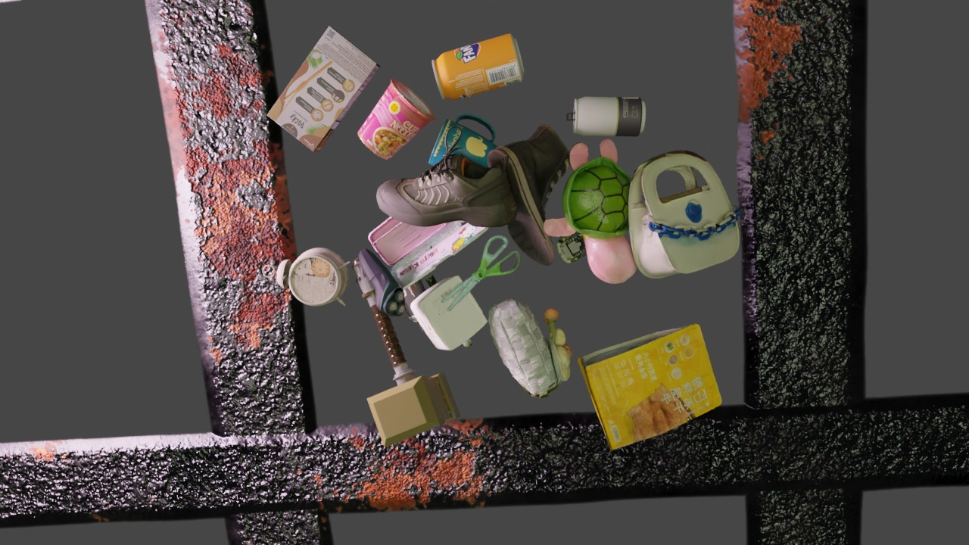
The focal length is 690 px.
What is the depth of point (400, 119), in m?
1.127
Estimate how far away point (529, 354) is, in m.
1.157
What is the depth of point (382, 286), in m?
1.157
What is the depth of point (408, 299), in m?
1.222
